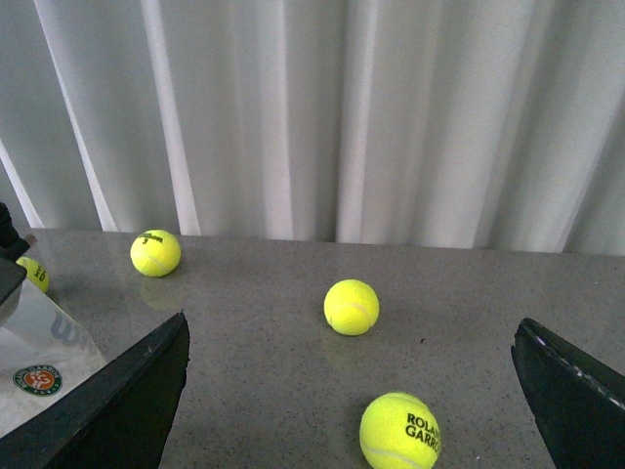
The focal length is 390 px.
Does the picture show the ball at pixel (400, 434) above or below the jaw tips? Below.
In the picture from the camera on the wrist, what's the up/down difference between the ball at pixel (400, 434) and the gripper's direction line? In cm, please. 21.5 down
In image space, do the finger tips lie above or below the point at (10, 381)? Above.
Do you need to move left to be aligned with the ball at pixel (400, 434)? Nope.
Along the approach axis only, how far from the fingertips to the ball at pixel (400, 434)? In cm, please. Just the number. 11.1
